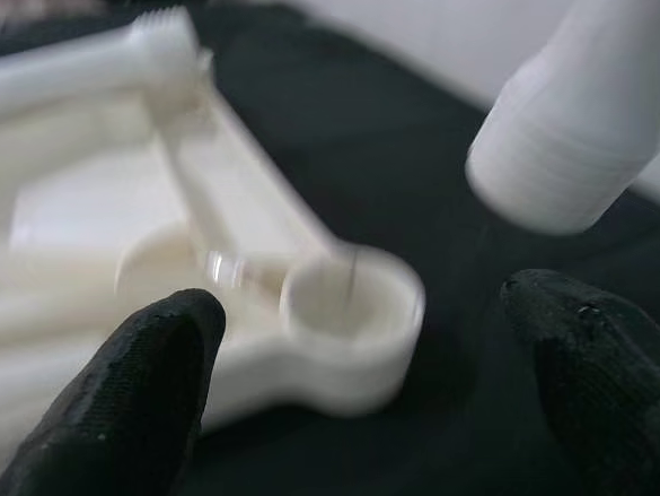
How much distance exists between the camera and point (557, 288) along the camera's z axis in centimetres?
8.3

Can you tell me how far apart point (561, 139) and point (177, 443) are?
0.473 ft

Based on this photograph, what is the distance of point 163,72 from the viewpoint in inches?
12.29

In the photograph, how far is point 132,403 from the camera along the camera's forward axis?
2.50 inches

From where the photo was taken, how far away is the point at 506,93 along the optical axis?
16.8cm

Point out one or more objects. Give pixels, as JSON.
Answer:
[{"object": "round socket", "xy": [346, 307]}]

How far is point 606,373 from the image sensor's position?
0.067 metres

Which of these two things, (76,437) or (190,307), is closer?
(76,437)

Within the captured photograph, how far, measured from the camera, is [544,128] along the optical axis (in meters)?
0.153

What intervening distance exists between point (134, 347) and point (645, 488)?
0.245 ft

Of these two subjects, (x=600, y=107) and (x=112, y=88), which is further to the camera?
(x=112, y=88)

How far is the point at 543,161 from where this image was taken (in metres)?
0.158

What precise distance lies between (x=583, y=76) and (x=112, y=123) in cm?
28.0

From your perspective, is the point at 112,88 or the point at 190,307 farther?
the point at 112,88

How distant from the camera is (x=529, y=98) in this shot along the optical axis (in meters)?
0.156

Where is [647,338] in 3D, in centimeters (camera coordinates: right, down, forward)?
(4.6, 1.3, 6.6)

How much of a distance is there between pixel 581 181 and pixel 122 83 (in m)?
0.287

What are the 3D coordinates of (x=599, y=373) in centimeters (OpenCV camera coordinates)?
(4.1, 1.9, 6.8)
